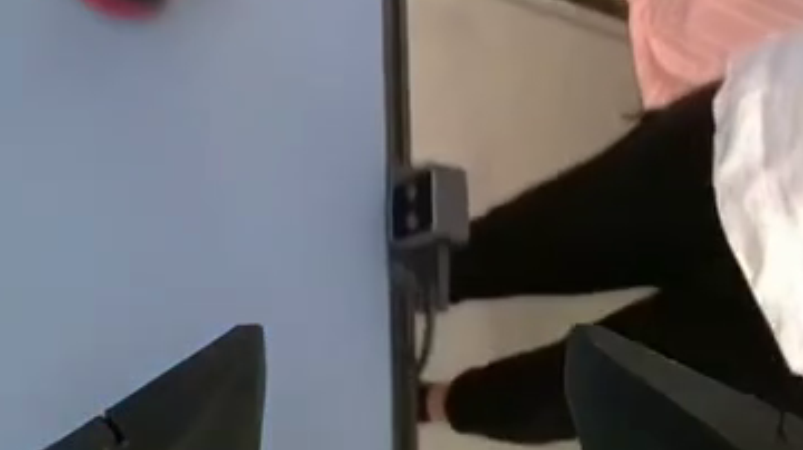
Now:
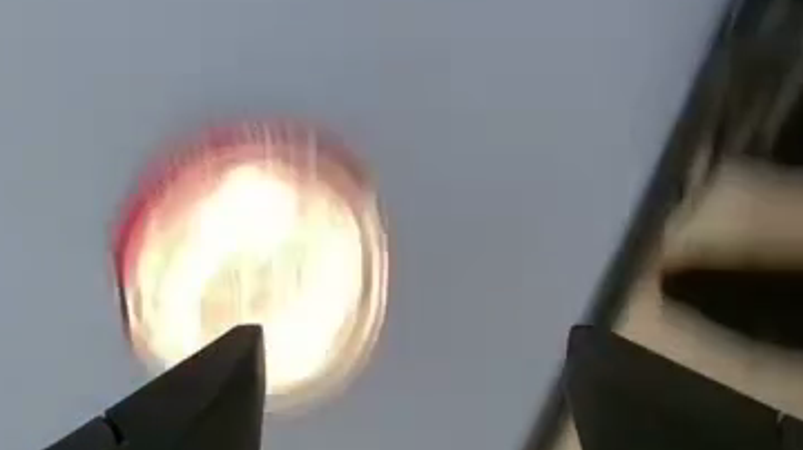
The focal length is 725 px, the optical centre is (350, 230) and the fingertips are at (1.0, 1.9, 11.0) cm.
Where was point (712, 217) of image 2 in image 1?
[440, 355]
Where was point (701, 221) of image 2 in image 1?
[435, 361]
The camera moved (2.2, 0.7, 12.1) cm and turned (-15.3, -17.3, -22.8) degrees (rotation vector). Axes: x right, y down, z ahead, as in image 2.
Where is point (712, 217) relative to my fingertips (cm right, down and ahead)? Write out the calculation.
Match in image 1: (440, 355)
Lens distortion: small
With the camera's turn undone = (440, 355) rotated by (15.3, 17.3, 22.8) degrees = (648, 238)
Disparity in x = 648 - 712 = -64 px
Pixels from centre = 648 - 350 = 298 px
Depth = (focal length * move right - pixels from centre * move ahead) / disparity = (725 * 2.2 - 298 * 12.1) / (-64) = (1595 - 3605.8) / (-64) = -2010.8 / (-64) = 31.4 cm
Right of the camera = (x - centre x) * depth / focal length = (712 - 350) * 31.4 / 725 = 15.7 cm
Down from the camera = (y - centre y) * depth / focal length = (217 - 230) * 31.4 / 725 = -0.6 cm
From the fingertips = (right, down, depth) - fingertips = (15.7, -0.6, 31.4) - (1.0, 1.9, 11.0) = (14.7, -2.5, 20.4) cm
Between the fingers? no
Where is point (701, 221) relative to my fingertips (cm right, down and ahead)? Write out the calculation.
Match in image 1: (435, 361)
Lens distortion: small
With the camera's turn undone = (435, 361) rotated by (15.3, 17.3, 22.8) degrees = (640, 241)
Disparity in x = 640 - 701 = -61 px
Pixels from centre = 640 - 350 = 290 px
Depth = (focal length * move right - pixels from centre * move ahead) / disparity = (725 * 2.2 - 290 * 12.1) / (-61) = (1595 - 3509) / (-61) = -1914 / (-61) = 31.4 cm
Right of the camera = (x - centre x) * depth / focal length = (701 - 350) * 31.4 / 725 = 15.2 cm
Down from the camera = (y - centre y) * depth / focal length = (221 - 230) * 31.4 / 725 = -0.4 cm
From the fingertips = (right, down, depth) - fingertips = (15.2, -0.4, 31.4) - (1.0, 1.9, 11.0) = (14.2, -2.3, 20.4) cm
Between the fingers? no
